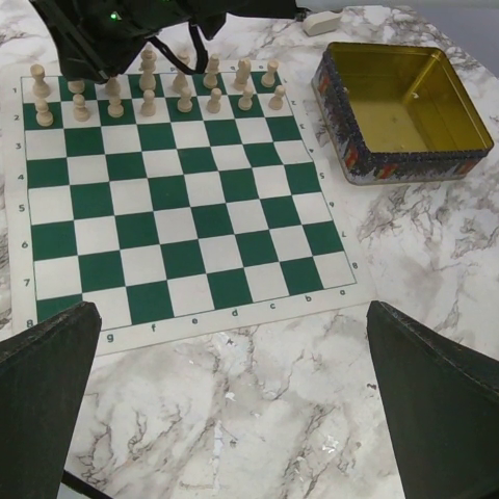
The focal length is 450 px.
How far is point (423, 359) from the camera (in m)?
0.101
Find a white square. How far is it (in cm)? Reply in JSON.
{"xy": [57, 274], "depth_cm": 39.4}
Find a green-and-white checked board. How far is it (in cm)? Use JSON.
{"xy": [177, 224], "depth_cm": 44.2}
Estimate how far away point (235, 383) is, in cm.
38.7
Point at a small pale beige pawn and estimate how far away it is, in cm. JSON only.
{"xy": [40, 87], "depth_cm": 46.8}
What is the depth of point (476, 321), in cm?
47.1
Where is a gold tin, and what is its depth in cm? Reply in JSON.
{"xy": [400, 116], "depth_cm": 57.7}
